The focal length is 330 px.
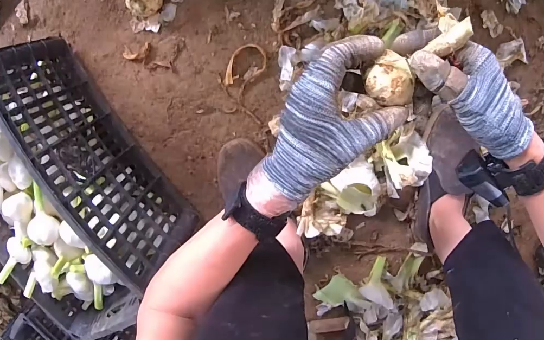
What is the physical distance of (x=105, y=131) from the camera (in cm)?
52.9

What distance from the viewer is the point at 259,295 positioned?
1.092ft

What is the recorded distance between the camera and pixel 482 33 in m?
0.401

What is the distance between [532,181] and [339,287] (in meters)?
0.453

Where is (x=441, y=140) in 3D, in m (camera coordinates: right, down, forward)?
(0.248, -0.039, 0.444)

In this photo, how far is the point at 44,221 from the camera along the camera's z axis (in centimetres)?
45.0

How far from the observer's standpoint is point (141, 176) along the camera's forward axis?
543mm

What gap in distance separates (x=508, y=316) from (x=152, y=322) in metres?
0.341

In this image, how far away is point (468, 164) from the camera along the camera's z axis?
0.936ft

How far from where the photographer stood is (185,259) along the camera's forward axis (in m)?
0.311

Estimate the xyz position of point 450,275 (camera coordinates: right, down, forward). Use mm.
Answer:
(220, 141, 364)

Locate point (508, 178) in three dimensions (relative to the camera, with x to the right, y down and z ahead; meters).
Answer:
(0.216, 0.014, 0.252)

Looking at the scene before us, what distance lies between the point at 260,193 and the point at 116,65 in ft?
1.306

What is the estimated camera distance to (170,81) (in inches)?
19.88

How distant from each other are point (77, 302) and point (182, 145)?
1.348 feet

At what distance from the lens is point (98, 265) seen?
47.5 centimetres
